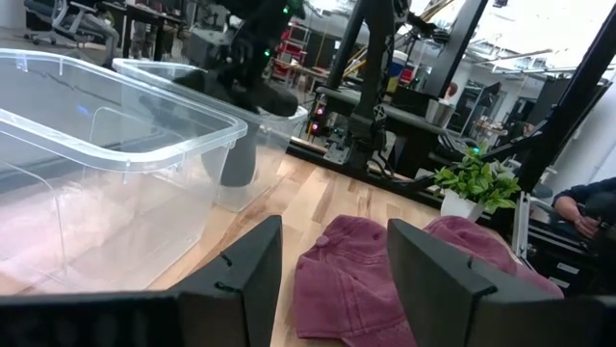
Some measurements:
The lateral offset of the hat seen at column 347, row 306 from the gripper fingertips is 1.0 inches to the right.
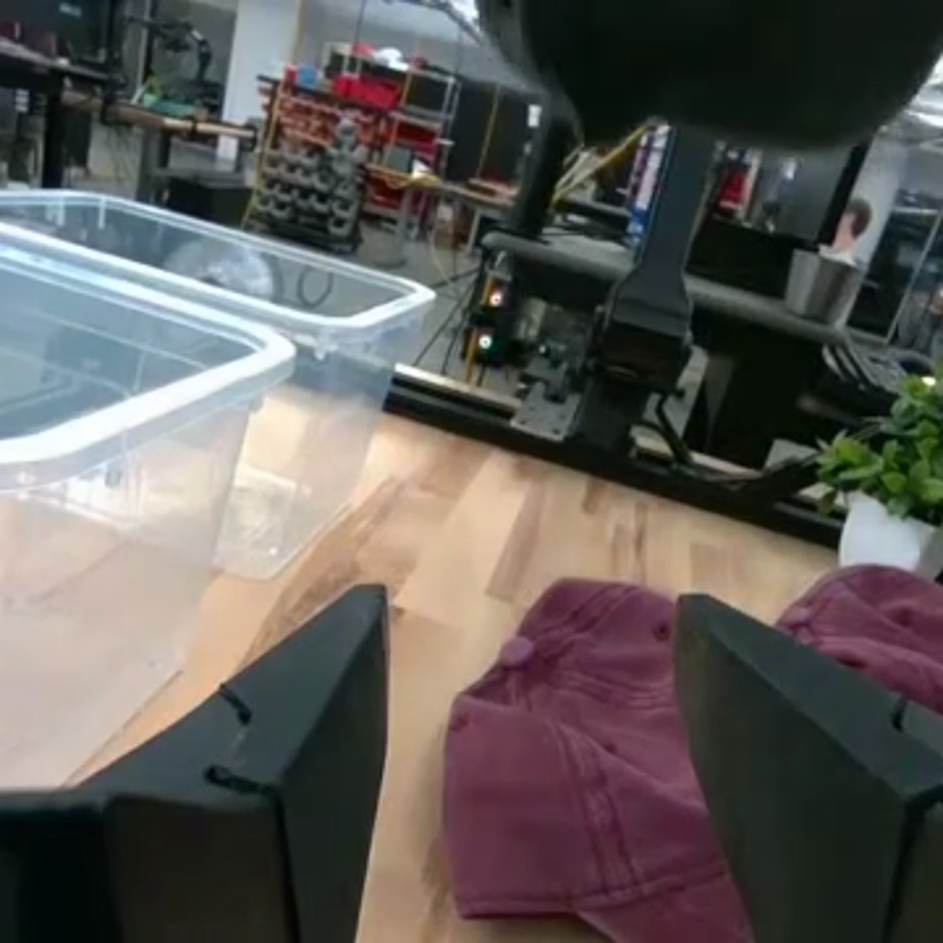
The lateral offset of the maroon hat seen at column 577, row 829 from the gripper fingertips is 1.1 inches to the right.
